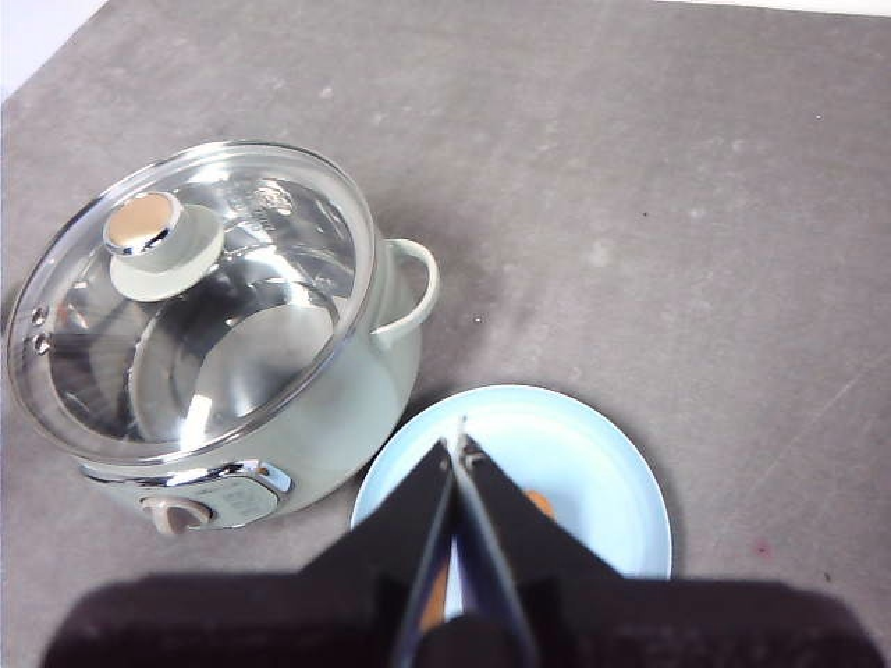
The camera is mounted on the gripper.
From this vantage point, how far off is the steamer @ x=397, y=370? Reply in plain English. From the lens, the steamer @ x=397, y=370 is about 41.3 cm away.
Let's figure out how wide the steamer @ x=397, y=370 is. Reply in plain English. The steamer @ x=397, y=370 measures 26.1 cm across.
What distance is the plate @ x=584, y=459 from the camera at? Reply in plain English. The camera sees the plate @ x=584, y=459 at a depth of 42.5 cm.
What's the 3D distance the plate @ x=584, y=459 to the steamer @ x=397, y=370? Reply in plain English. The Euclidean distance from the plate @ x=584, y=459 to the steamer @ x=397, y=370 measures 14.0 cm.
